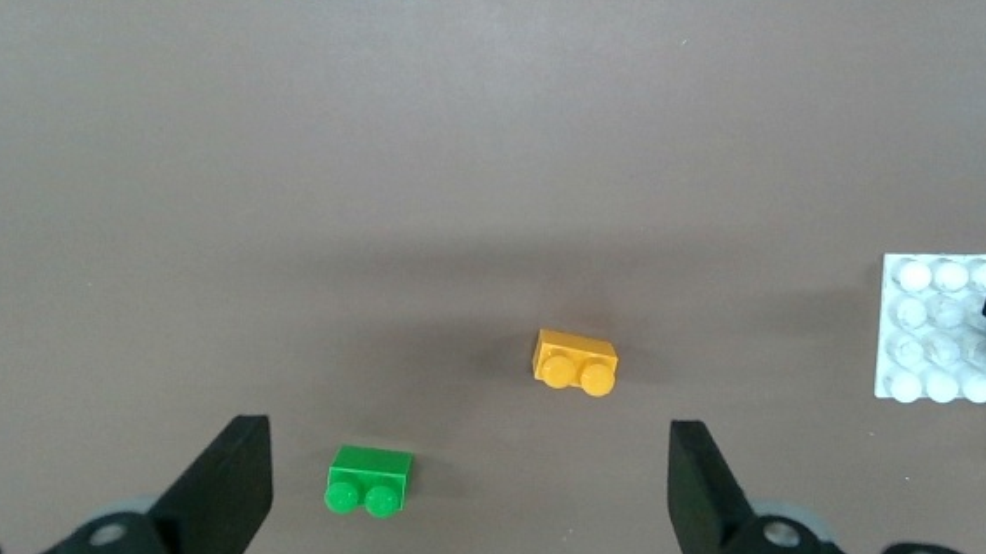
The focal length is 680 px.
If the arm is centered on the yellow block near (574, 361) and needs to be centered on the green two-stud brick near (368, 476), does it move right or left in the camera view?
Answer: left
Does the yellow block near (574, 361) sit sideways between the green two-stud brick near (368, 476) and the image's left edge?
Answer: no
